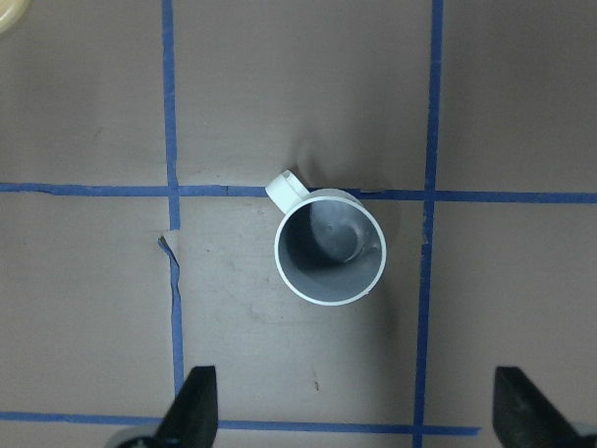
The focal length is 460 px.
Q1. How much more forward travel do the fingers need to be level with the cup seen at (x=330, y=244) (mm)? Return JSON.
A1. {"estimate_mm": 275}

